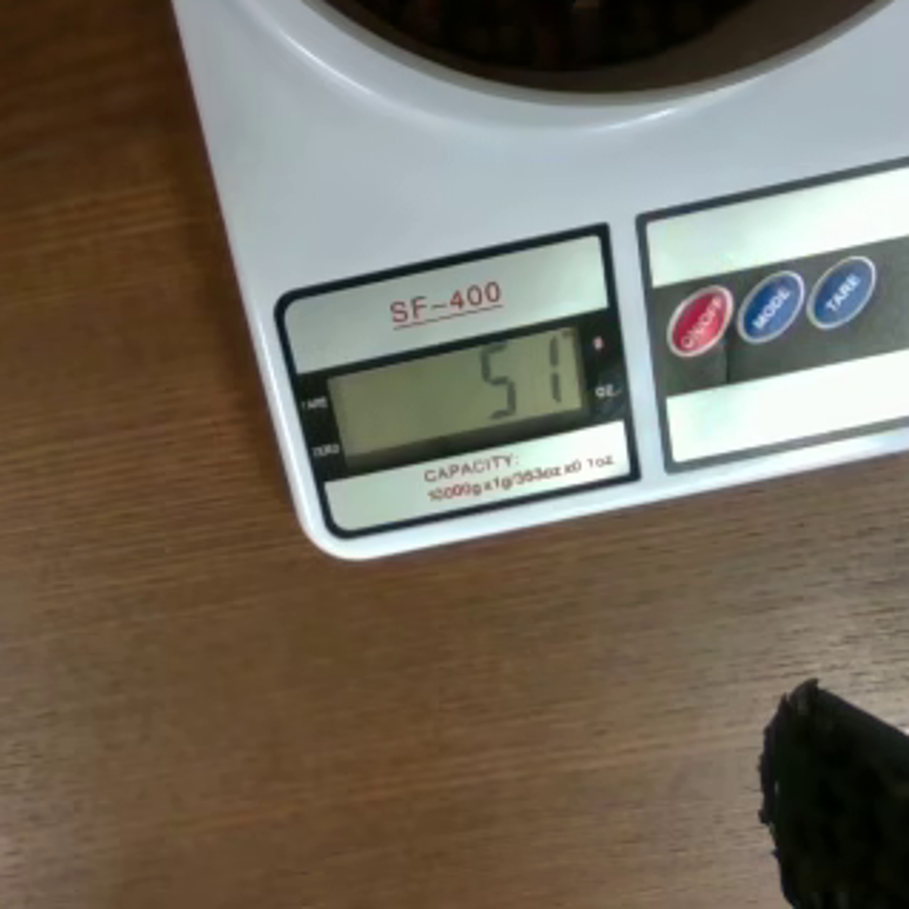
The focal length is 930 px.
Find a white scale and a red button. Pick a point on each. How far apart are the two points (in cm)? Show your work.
White scale: at (611, 306), depth ≈ 18.8 cm
Red button: at (705, 314), depth ≈ 18.8 cm
Difference across the image ≈ 1.9 cm
Depth difference = 18.8 - 18.8 = 0.0 cm
Distance = √(difference across the image² + depth difference²) = √(1.9² + 0.0²) = 1.9 cm
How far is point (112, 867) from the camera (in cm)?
23.7
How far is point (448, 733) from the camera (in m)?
0.23
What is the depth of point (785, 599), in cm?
21.9
